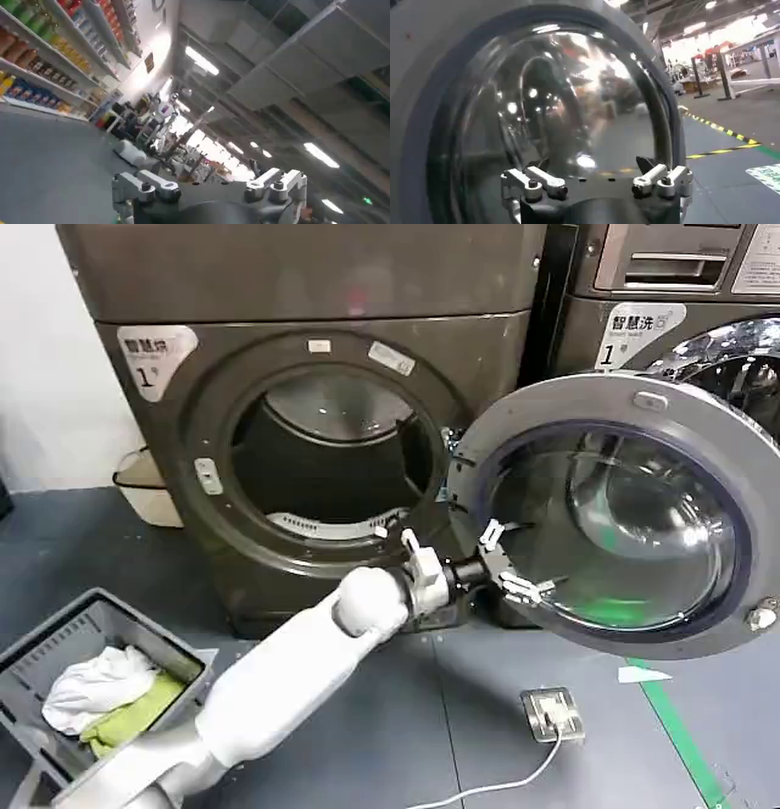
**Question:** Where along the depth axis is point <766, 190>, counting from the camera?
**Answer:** 98.7 cm

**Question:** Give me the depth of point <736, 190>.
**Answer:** 105.4 cm

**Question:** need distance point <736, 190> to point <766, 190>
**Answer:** 11.8 cm

